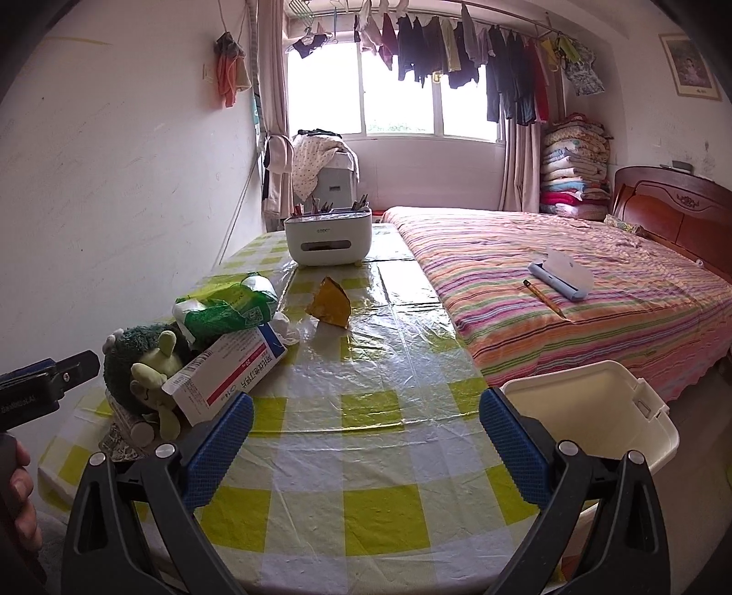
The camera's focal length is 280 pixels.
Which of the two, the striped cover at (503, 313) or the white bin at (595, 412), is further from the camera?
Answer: The striped cover
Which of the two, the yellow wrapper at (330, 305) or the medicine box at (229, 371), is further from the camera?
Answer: The yellow wrapper
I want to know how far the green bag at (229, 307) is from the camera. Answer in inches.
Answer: 11 inches
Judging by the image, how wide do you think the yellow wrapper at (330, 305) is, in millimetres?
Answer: 59 millimetres
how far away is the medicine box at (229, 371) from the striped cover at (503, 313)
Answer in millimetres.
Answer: 394 millimetres
